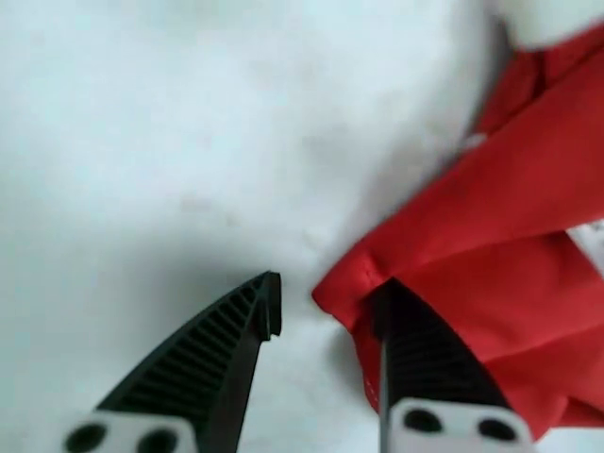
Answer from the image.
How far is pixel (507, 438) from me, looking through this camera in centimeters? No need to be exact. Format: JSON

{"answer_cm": 7}

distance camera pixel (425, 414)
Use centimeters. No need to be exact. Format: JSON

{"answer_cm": 8}

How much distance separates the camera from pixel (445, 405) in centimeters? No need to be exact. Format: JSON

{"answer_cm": 8}

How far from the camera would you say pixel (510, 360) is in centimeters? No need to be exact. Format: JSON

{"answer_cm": 14}

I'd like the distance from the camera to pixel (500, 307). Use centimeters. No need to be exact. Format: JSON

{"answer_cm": 13}

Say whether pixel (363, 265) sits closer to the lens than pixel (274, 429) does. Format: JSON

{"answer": true}

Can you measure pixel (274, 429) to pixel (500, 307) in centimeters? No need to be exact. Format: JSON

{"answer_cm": 10}

